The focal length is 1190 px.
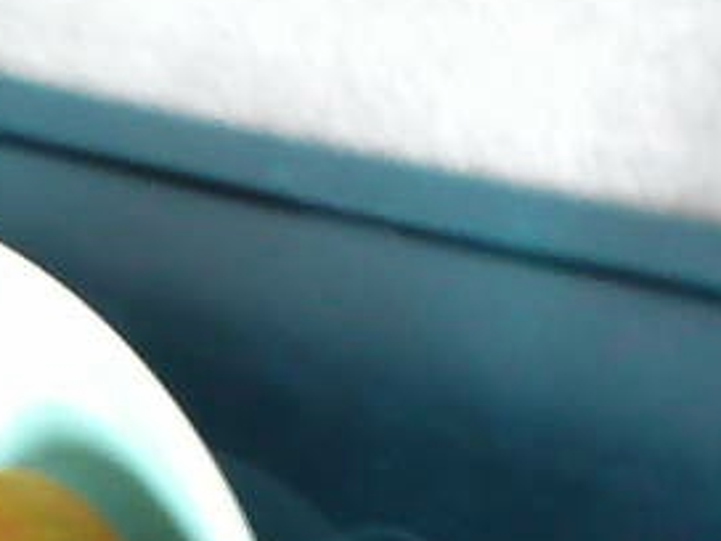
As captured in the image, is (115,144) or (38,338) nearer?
(38,338)

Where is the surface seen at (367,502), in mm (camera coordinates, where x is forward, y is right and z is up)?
(176, 1, -34)

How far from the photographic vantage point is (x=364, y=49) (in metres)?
0.204

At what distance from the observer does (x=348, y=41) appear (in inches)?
8.07

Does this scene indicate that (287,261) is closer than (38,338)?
No

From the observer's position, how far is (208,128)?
0.196 metres

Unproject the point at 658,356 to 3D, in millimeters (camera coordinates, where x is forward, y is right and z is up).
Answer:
(179, 44, -13)

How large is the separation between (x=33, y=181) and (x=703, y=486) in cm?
11.6

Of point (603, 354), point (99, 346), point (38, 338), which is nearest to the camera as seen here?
point (99, 346)

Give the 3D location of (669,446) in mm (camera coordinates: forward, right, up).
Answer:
(175, 45, -26)

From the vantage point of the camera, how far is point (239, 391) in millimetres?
183

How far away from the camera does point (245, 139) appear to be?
0.638 feet

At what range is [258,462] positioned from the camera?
17.9 centimetres

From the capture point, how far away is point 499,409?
17.9 cm

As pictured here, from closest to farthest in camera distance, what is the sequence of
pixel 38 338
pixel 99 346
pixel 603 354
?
pixel 99 346, pixel 38 338, pixel 603 354

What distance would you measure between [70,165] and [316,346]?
2.07 inches

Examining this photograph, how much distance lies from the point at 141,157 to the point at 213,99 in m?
0.017

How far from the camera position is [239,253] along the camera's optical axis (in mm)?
191

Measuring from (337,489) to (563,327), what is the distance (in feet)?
0.137

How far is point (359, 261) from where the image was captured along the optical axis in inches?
7.43

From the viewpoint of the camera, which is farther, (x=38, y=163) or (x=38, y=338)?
(x=38, y=163)

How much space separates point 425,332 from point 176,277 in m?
0.041
